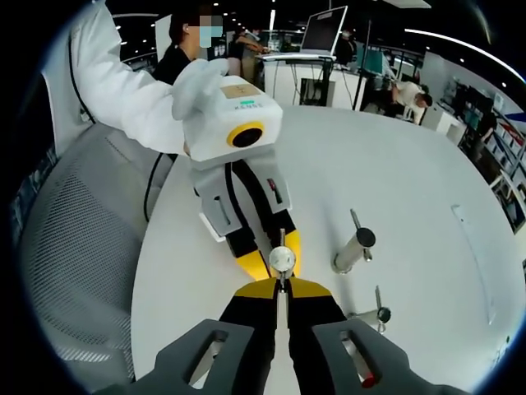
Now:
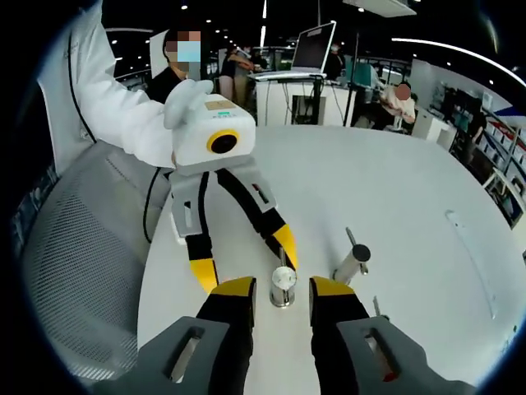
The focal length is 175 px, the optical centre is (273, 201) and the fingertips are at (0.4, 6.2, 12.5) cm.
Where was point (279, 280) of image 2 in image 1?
[276, 260]
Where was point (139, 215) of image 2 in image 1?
[140, 195]
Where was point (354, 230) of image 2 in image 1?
[359, 213]
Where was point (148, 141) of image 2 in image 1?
[154, 129]
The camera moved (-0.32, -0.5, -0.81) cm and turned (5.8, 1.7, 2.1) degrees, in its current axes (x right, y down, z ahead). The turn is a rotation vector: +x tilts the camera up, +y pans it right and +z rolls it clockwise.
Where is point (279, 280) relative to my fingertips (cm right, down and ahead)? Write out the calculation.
In image 1: (276, 260)
Lens distortion: small
Without the rotation = (276, 260) rotated by (-5.8, -1.7, -2.1) degrees = (273, 280)
Disparity in x = 273 - 279 = -6 px, too small to triangulate
Depth by eye ≈ 12.0 cm
Right of the camera ≈ 0.4 cm
Down from the camera ≈ 5.8 cm
Offset = (right, down, depth) - fingertips = (0.4, 5.8, 12.0) - (0.4, 6.2, 12.5) = (0.0, -0.4, -0.5) cm
Between the fingers? yes
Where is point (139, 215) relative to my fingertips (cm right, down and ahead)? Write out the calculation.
In image 1: (140, 195)
Lens distortion: too large to triangulate
Depth by eye ≈ 23.3 cm
Right of the camera ≈ -23.0 cm
Down from the camera ≈ 2.4 cm
Offset = (right, down, depth) - fingertips = (-23.0, 2.4, 23.3) - (0.4, 6.2, 12.5) = (-23.4, -3.8, 10.8) cm
Between the fingers? no
